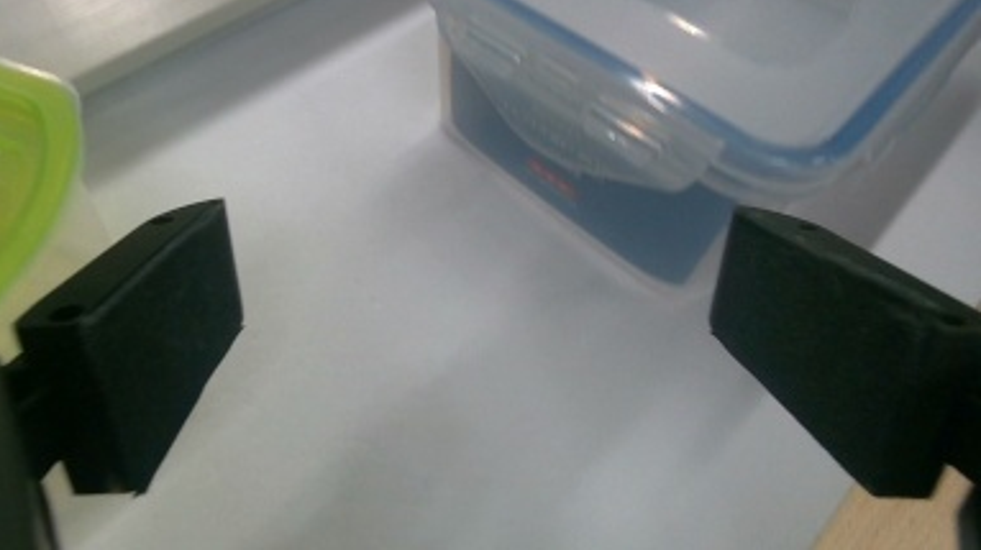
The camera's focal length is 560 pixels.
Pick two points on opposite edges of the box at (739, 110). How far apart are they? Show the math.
Actual span ≈ 13.1 cm
Opposite edges: (449, 110), (915, 110)
Span in pixels = 915 - 449 = 466 px
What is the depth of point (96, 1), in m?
0.238
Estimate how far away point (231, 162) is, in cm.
20.3
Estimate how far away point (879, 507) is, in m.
0.139
